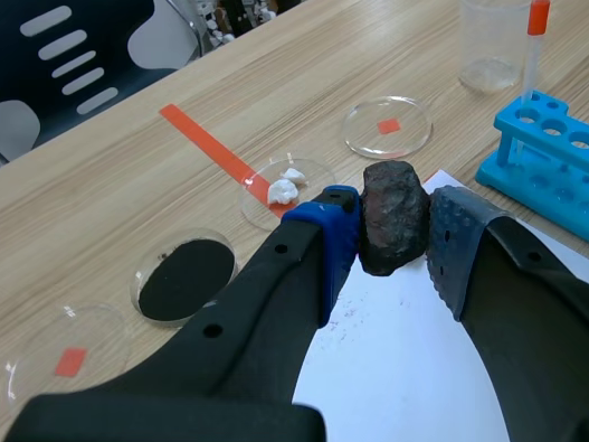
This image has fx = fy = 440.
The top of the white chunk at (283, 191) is 1.7cm above the table.
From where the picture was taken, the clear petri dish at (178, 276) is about 36.6cm away.
